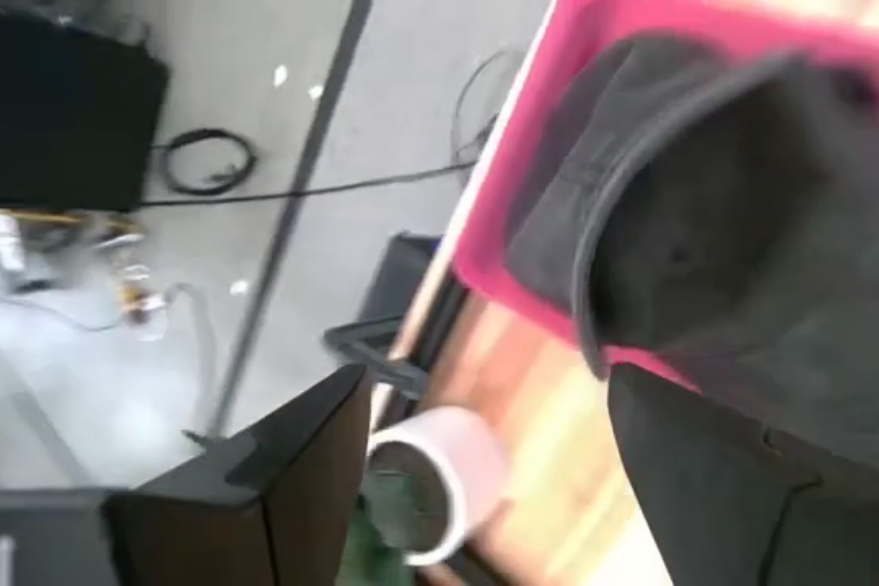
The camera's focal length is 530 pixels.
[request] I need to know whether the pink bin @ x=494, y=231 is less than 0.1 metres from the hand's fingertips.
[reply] No.
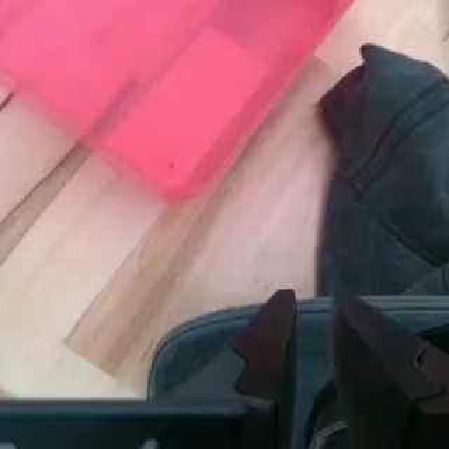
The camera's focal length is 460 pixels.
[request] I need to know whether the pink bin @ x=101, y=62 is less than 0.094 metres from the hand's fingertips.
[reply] No.
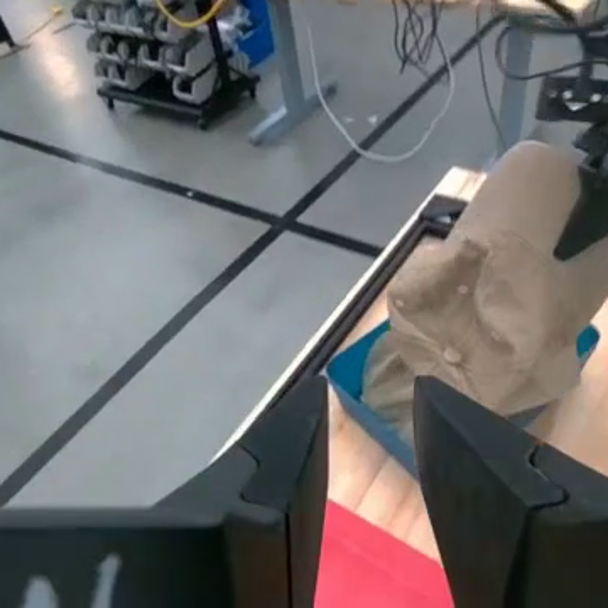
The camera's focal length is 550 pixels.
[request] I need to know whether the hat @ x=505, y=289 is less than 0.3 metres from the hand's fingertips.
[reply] No.
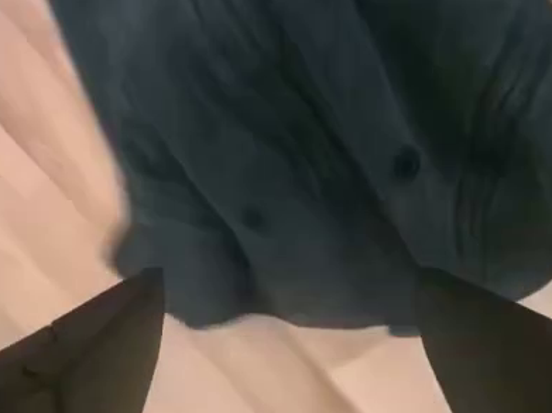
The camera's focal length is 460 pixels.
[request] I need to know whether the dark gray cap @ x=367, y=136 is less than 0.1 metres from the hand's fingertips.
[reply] Yes.
